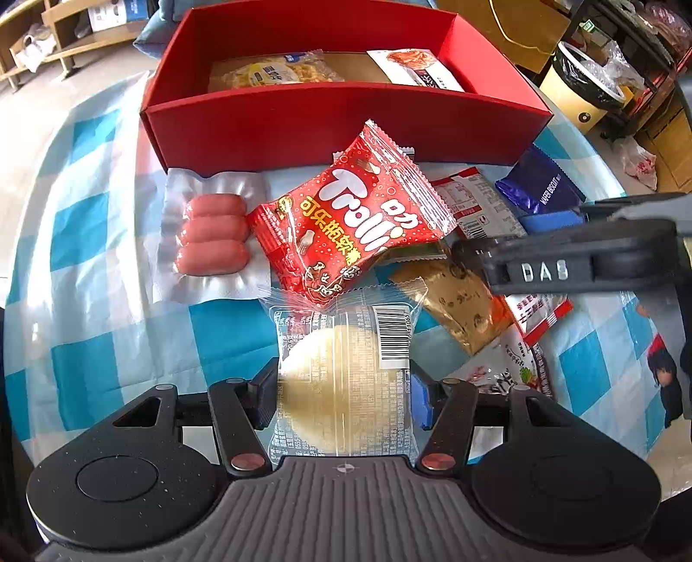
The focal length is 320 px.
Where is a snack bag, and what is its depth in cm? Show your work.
Pixel: (373, 202)
Endpoints: (276, 273), (418, 169)
Size in pixels = √((418 − 276)² + (273 − 169)²) = 176 px
Actual size ≈ 9.7 cm
Depth = focal length × actual size / size in pixels = 320 × 9.7 / 176 = 17.6 cm
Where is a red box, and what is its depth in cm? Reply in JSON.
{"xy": [265, 127], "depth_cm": 17.1}
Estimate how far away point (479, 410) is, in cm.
9.0
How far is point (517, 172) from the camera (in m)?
0.23
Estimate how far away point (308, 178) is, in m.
0.21
